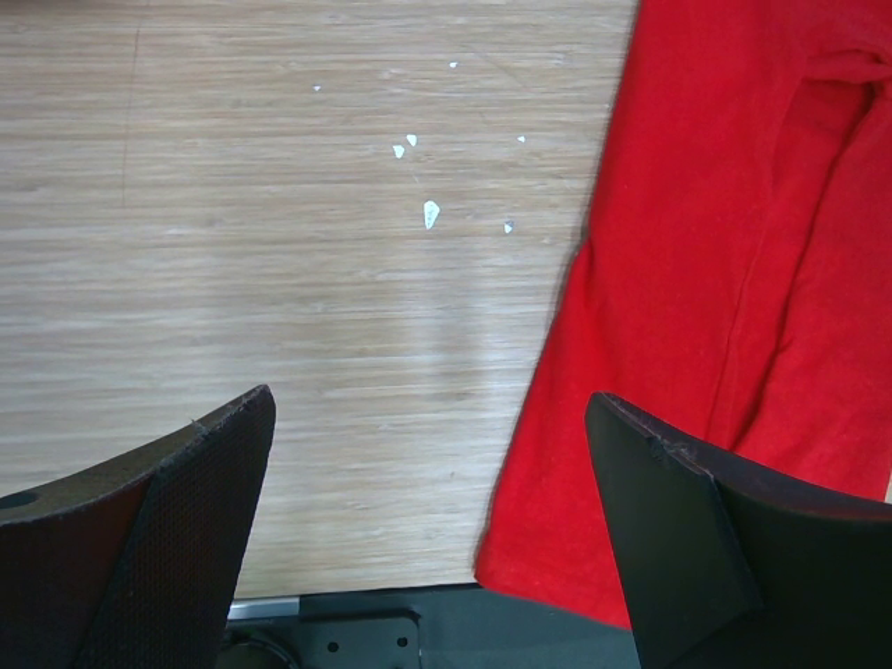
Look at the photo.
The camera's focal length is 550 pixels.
Facing the same way as the lens, would the red cloth at 726,305 be off to your left or right?
Right.
With the gripper at the image centre, which of its sides is more likely to bump the red cloth at 726,305, right or left?
Right.
